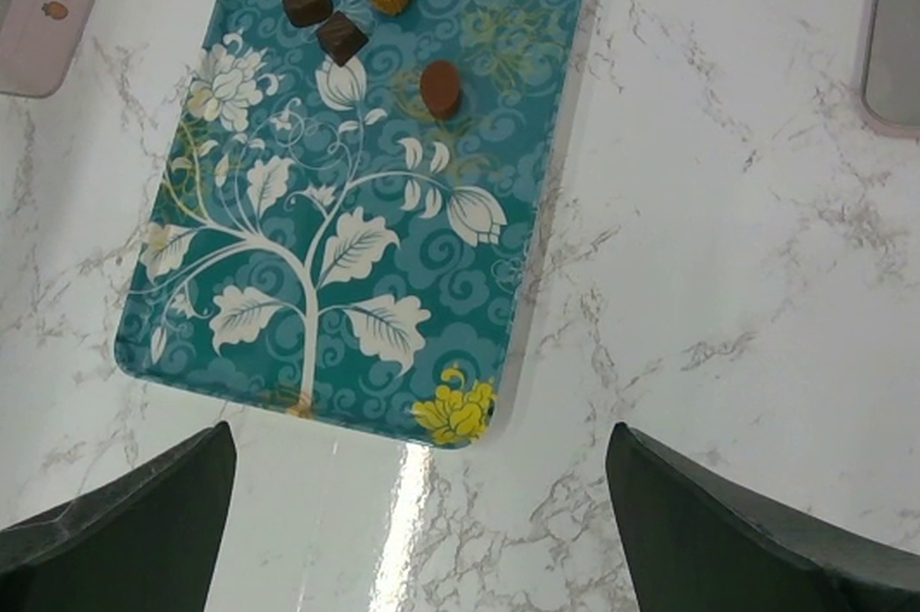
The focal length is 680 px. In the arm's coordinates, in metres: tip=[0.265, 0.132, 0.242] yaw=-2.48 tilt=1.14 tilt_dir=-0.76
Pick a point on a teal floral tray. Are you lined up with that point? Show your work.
Teal floral tray: pixel (331, 267)
Going straight down, the gripper lands at: (557, 489)
Offset right in the picture ≈ -0.131 m
Offset up in the picture ≈ 0.140 m
Picture right, in the arm's axes = (cos(yaw), sin(yaw)) = (cos(-2.48), sin(-2.48)) = (-0.789, -0.614)
Picture up, in the arm's axes = (-sin(yaw), cos(yaw)) = (0.614, -0.789)
Move = offset right × picture right + offset up × picture up = -0.131 × (-0.789, -0.614) + 0.140 × (0.614, -0.789) = (0.189, -0.030) m
Target = tip + move = (0.265, 0.132) + (0.189, -0.030) = (0.454, 0.102) m
Length of the move = √(0.189² + (-0.030)²) = 0.191 m
Lined up (within 0.02 m)? 0.191 ≥ 0.02, so no
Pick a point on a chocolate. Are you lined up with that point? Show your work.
Chocolate: pixel (308, 4)
Going straight down, the gripper lands at: (557, 489)
Offset right in the picture ≈ -0.145 m
Offset up in the picture ≈ 0.327 m
Picture right, in the arm's axes = (cos(yaw), sin(yaw)) = (cos(-2.48), sin(-2.48)) = (-0.789, -0.614)
Picture up, in the arm's axes = (-sin(yaw), cos(yaw)) = (0.614, -0.789)
Move = offset right × picture right + offset up × picture up = -0.145 × (-0.789, -0.614) + 0.327 × (0.614, -0.789) = (0.315, -0.169) m
Target = tip + move = (0.265, 0.132) + (0.315, -0.169) = (0.580, -0.037) m
Length of the move = √(0.315² + (-0.169)²) = 0.357 m
Lined up (within 0.02 m)? 0.357 ≥ 0.02, so no
